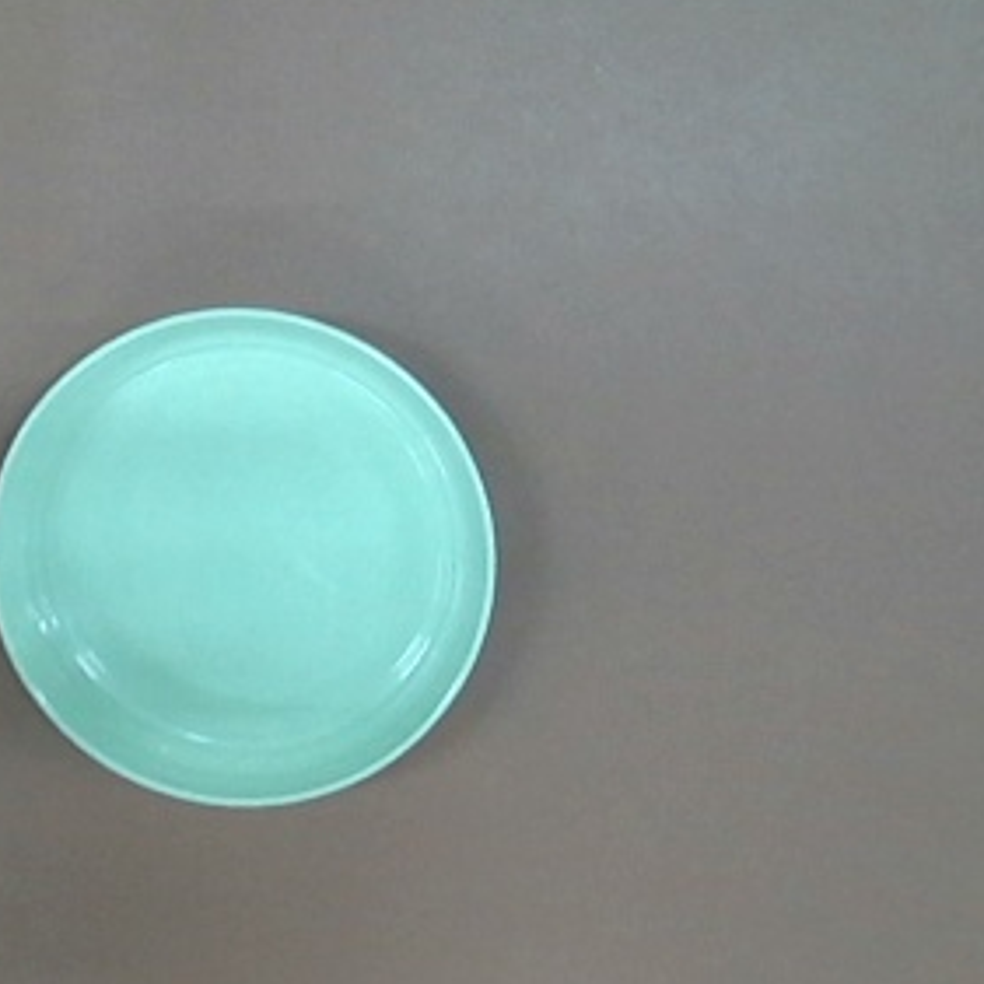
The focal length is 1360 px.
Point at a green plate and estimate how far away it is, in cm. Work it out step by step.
Position in the image: (243, 534)
Edge pixels: (241, 309), (241, 803)
Size in pixels = 803 - 309 = 494 px
True size ≈ 19.6 cm
Depth = focal length · true size / size in pixels = 1360 · 19.6 / 494 = 54.0 cm
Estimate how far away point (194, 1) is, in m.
0.503
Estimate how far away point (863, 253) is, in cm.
51.5
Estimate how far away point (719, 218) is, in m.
0.514
